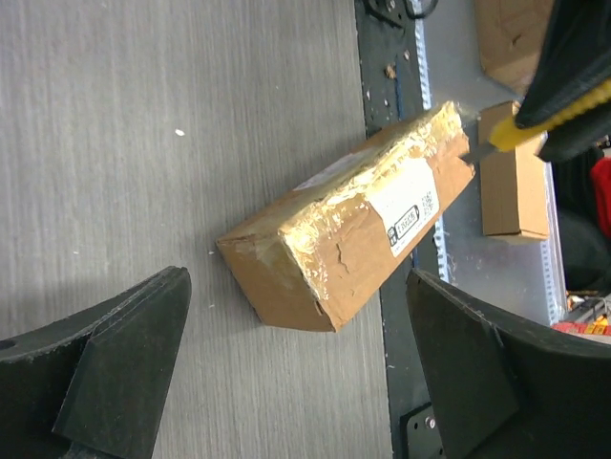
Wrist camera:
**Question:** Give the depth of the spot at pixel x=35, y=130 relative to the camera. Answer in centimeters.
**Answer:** 19 centimeters

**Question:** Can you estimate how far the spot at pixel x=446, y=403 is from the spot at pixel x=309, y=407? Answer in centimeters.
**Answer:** 20 centimeters

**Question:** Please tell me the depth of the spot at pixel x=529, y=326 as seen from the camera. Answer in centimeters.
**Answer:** 9 centimeters

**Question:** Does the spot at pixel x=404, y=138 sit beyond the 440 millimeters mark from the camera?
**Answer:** No

